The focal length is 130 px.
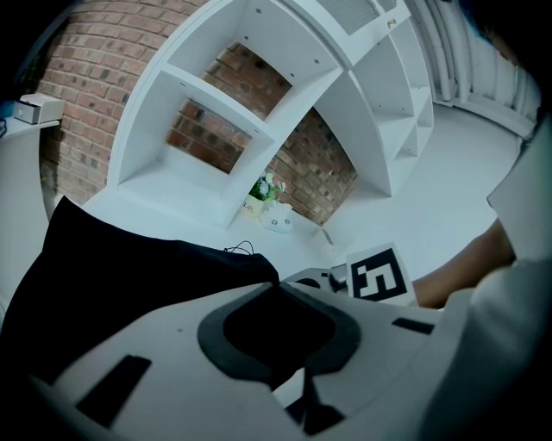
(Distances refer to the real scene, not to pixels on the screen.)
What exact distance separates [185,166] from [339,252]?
0.883 meters

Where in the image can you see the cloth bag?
(103, 276)

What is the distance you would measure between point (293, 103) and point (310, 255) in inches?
21.70

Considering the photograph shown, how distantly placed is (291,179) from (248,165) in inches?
15.26

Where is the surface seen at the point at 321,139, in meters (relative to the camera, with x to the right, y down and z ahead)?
(0.234, -0.412, 0.582)

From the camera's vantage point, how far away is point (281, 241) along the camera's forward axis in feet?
1.594

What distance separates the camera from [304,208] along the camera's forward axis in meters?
0.829

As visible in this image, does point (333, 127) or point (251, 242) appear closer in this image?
point (251, 242)

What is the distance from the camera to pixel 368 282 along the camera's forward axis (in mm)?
102

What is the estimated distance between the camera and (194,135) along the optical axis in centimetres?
39.5

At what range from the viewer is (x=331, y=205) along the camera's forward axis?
2.983 feet

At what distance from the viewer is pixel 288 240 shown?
53.2 cm

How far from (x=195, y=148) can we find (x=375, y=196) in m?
0.971

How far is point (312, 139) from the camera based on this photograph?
1.864 feet

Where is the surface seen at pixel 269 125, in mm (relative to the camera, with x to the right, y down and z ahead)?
(-17, -272, 326)

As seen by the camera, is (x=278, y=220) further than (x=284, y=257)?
Yes

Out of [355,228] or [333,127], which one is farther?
[355,228]

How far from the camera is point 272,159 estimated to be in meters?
0.568
